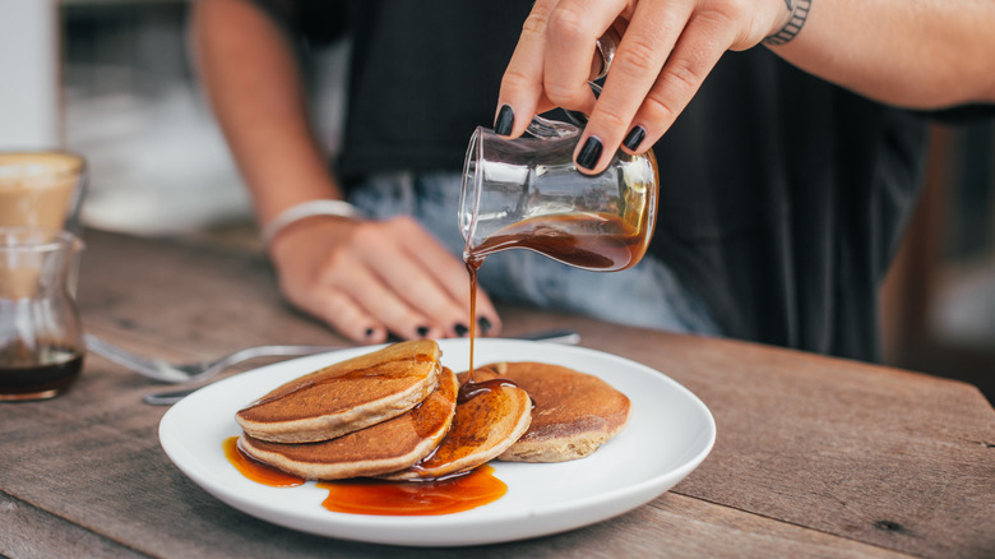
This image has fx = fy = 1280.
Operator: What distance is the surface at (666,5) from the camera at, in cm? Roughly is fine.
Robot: 59 centimetres.
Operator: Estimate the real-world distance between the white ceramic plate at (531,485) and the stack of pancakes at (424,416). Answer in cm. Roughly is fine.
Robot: 6 centimetres.
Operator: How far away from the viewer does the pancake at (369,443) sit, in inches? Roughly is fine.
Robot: 22 inches.
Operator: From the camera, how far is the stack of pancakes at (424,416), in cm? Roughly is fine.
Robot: 58 centimetres.
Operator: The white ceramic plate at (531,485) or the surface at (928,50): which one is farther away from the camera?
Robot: The surface at (928,50).
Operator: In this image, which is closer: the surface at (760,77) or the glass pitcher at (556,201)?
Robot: The glass pitcher at (556,201).
